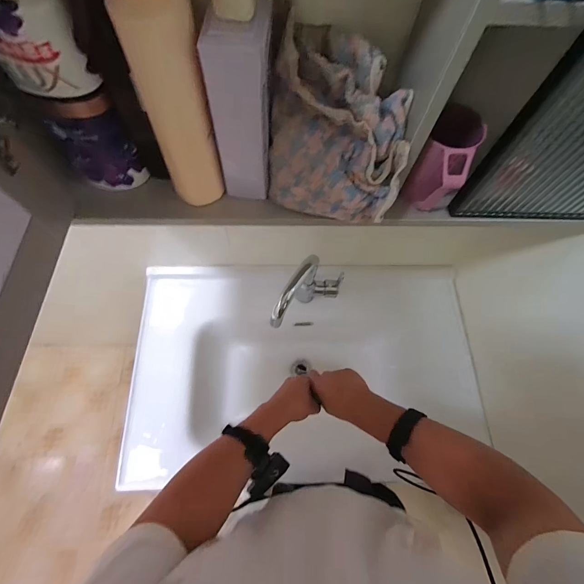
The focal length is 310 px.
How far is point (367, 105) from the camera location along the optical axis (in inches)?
13.16

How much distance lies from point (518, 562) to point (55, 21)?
61.0 cm

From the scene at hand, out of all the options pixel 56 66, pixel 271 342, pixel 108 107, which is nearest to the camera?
pixel 56 66

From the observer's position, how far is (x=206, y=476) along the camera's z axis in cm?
40.7

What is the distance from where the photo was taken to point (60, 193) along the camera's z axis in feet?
1.232

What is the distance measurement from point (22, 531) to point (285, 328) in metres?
1.456

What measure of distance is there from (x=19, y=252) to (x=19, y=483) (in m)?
1.565

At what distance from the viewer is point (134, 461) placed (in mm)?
649

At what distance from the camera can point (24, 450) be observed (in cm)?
132.6

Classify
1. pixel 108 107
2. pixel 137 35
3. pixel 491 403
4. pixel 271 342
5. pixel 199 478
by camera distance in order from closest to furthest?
pixel 137 35, pixel 108 107, pixel 199 478, pixel 491 403, pixel 271 342

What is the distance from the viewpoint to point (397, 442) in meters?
0.450

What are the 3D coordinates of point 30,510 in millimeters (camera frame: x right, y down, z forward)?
(-1105, 923, 1269)

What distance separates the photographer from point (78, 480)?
1341 millimetres

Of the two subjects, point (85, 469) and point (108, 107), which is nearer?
point (108, 107)

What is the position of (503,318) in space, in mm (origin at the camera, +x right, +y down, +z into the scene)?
(449, 58, 672)

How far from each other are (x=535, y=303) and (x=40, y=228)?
0.779 metres

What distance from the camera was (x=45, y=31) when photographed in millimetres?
271

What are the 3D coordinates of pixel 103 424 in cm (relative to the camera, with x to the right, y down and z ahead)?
(-87.6, 61.7, 141.6)

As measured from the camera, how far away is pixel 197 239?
817 mm

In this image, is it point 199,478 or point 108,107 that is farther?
point 199,478

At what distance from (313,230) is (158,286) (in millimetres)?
462

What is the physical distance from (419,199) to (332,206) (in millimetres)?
119
